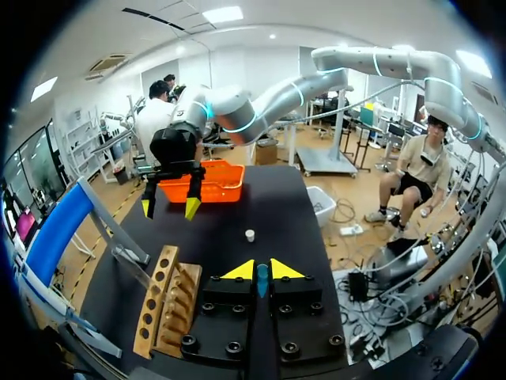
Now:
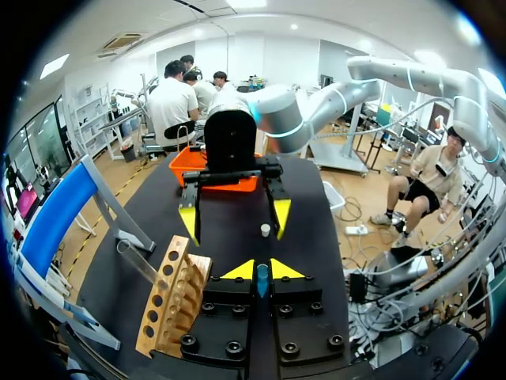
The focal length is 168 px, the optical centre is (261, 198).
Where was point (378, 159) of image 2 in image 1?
[366, 158]
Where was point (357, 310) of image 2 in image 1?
[361, 309]
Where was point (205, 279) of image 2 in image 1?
[197, 284]
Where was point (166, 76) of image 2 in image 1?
[151, 97]
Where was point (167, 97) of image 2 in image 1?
[153, 118]
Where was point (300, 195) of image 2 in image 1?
[283, 199]
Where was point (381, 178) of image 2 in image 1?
[372, 176]
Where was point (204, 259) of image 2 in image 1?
[195, 266]
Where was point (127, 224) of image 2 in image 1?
[123, 240]
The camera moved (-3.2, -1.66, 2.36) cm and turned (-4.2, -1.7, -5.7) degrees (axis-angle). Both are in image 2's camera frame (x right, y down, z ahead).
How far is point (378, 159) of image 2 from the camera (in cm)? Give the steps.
Same point in image 1: (366, 158)
Lens distortion: too large to triangulate
Estimated depth: about 255.9 cm
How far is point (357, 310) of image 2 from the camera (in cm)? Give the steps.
Same point in image 1: (361, 309)
Lens distortion: too large to triangulate
Estimated depth: about 74.0 cm
